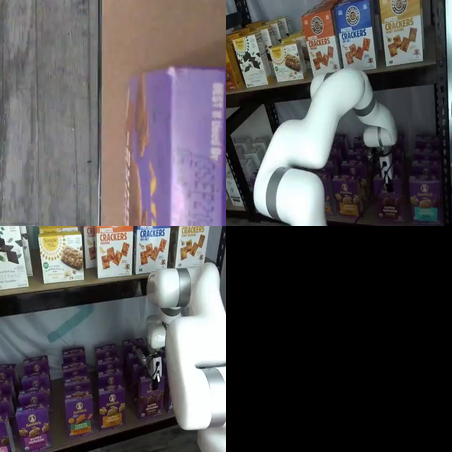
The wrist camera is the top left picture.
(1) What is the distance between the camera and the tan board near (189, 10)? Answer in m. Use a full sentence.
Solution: From the lens, the tan board near (189, 10) is about 0.30 metres away.
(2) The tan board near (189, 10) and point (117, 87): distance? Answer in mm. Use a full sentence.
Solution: Measured in 3D, the distance from the tan board near (189, 10) to point (117, 87) is 76 millimetres.
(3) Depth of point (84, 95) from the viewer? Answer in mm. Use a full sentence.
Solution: Seen from the camera, point (84, 95) lies at a depth of 378 millimetres.
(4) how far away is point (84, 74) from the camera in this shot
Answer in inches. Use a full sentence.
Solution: From where the picture was taken, point (84, 74) is about 15 inches away.
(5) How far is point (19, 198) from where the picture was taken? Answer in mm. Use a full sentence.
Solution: In camera coordinates, point (19, 198) has a depth of 386 millimetres.
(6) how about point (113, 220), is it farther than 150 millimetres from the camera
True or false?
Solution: True.
